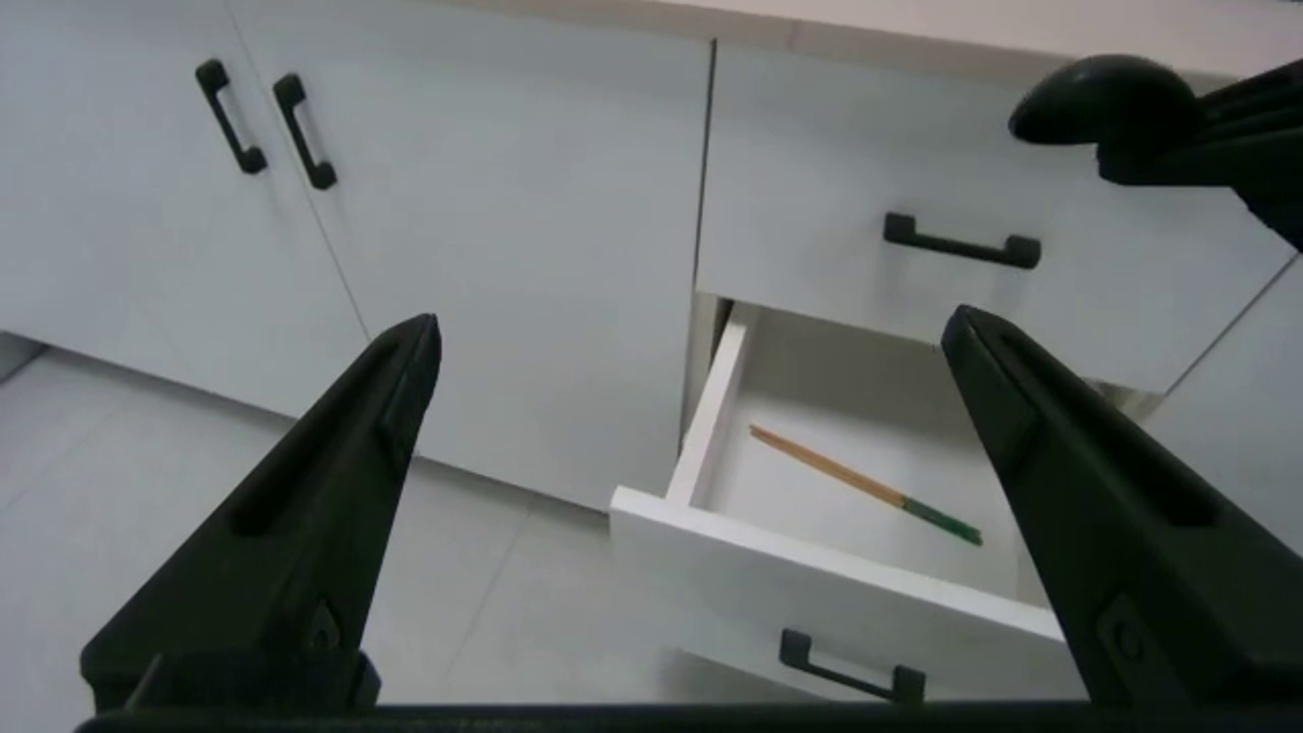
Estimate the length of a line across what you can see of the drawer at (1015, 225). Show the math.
Actual size: about 37.7 cm
Opposite edges: (710, 157), (1266, 281)
Size in the image = sqrt((1266 - 710)^2 + (281 - 157)^2) = 570 px
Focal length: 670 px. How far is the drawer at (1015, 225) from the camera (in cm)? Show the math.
Distance = focal length * actual size / size in the image = 670 * 37.7 / 570 = 44.3 cm
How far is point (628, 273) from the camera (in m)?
0.590
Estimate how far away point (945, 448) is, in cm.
68.7
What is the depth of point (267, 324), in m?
0.827
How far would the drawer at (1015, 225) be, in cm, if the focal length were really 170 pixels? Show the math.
Distance = focal length * actual size / size in the image = 170 * 37.7 / 570 = 11.2 cm
